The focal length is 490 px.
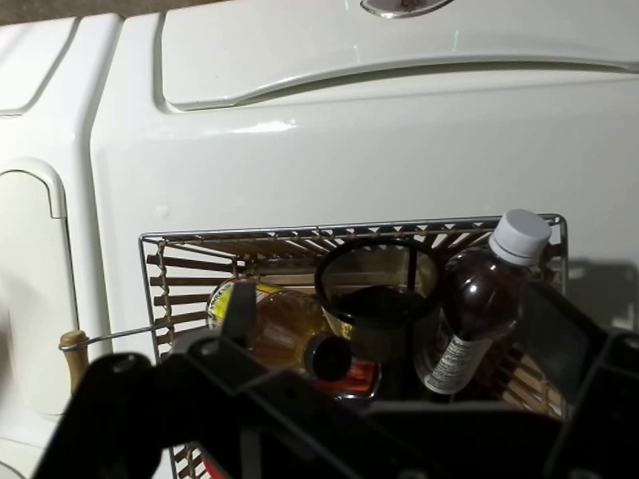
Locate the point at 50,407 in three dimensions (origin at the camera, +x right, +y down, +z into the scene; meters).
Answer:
(-0.343, 0.215, 0.609)

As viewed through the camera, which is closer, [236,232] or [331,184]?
[236,232]

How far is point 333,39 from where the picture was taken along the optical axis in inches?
18.80

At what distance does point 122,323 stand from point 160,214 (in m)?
0.141

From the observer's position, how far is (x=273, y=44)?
498 mm

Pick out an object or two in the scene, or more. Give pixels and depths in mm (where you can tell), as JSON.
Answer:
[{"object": "white-capped dark bottle", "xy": [480, 293], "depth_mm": 323}, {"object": "vinegar bottle", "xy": [287, 322], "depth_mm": 346}, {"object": "black-rimmed mesh cup", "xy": [377, 332]}, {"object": "wire-and-slat basket", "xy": [241, 237]}]

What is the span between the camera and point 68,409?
9.2cm

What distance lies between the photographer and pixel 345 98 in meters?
0.466

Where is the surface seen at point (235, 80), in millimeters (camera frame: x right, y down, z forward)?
(-87, -163, 500)

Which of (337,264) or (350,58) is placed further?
(350,58)

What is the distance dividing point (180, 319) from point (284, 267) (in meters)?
0.113

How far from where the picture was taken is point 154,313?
0.428 m

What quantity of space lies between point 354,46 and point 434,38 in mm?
74

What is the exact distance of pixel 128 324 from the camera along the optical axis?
1.817ft

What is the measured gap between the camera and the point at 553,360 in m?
0.142

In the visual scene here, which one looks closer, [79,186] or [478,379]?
[478,379]

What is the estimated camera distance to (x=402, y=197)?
1.467 feet

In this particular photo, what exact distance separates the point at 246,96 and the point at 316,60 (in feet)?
0.257
